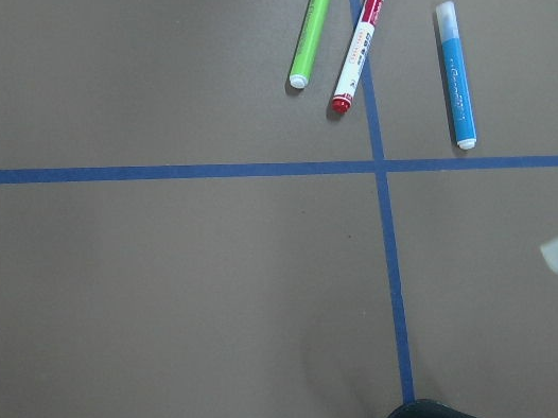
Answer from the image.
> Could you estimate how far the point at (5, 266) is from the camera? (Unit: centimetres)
32.6 centimetres.
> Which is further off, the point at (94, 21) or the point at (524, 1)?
The point at (524, 1).
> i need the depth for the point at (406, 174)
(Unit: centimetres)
41.4 centimetres.
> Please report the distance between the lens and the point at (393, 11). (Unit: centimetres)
44.0 centimetres.
